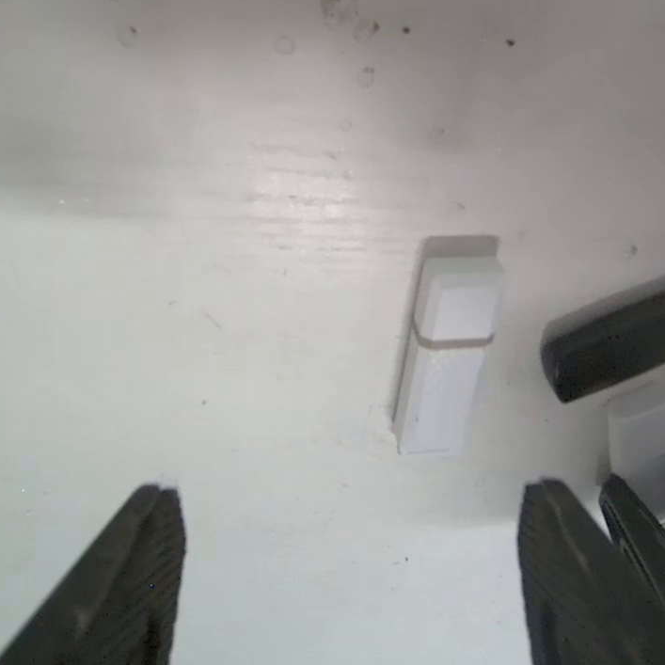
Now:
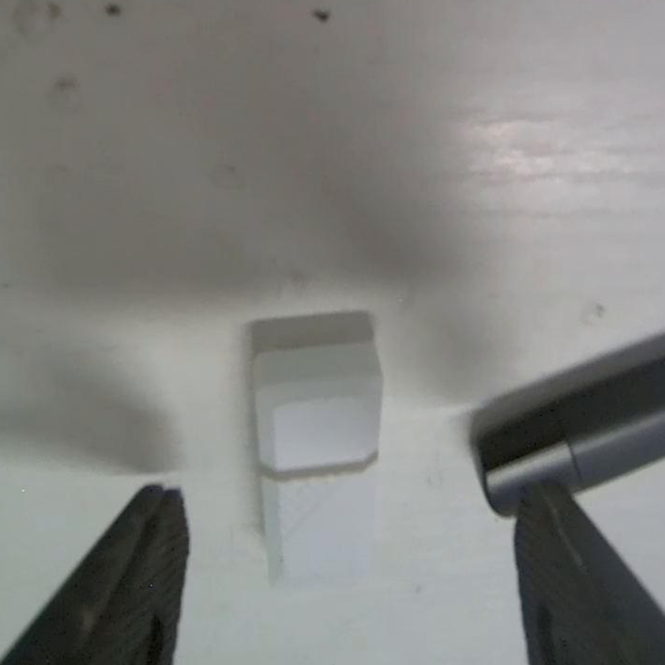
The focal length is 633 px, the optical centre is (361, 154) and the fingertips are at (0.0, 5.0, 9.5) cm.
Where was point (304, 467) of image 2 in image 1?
[450, 340]
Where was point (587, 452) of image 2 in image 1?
[625, 350]
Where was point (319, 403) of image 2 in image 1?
[469, 290]
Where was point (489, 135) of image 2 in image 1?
[583, 123]
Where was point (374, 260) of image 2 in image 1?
[507, 200]
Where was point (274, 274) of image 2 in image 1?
[448, 204]
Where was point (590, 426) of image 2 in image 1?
[627, 330]
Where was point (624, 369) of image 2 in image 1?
[648, 294]
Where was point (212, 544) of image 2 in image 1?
[355, 420]
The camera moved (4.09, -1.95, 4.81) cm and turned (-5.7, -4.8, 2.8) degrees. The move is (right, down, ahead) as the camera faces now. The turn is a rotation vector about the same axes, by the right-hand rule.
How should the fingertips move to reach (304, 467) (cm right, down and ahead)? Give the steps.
Same point in image 1: (450, 340)
Lens distortion: small
With the camera's turn undone = (450, 340) rotated by (5.7, 4.8, -2.8) degrees = (510, 270)
Parallax in x = 510 - 304 = 206 px
Pixels from centre = 510 - 361 = 149 px
Depth = (focal length * move right - pixels from centre * move ahead) / parallax = (633 * 4.09 - 149 * 4.81) / 206 = (2588.97 - 716.69) / 206 = 1872.28 / 206 = 9.1 cm
Right of the camera ~ -0.8 cm
Down from the camera ~ 4.2 cm
From the fingertips = (right, down, depth) - fingertips = (-0.8, 4.2, 9.1) - (0.0, 5.0, 9.5) = (-0.8, -0.8, -0.4) cm
Would the fingertips close on that exact spot? yes
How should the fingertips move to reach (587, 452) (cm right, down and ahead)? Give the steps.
Same point in image 1: (625, 350)
Lens distortion: small
With the camera's turn undone = (625, 350) rotated by (5.7, 4.8, -2.8) degrees = (690, 275)
Parallax in y = 275 - 452 = -177 px
Pixels from centre = 275 - 154 = 121 px
Depth = (focal length * move down - pixels from centre * move ahead) / parallax = (633 * (-1.95) - 121 * 4.81) / (-177) = (-1234.35 - 582.01) / (-177) = -1816.36 / (-177) = 10.3 cm
Right of the camera ~ 3.7 cm
Down from the camera ~ 4.5 cm
From the fingertips = (right, down, depth) - fingertips = (3.7, 4.5, 10.3) - (0.0, 5.0, 9.5) = (3.7, -0.5, 0.8) cm
Would the fingertips close on that exact spot? maybe
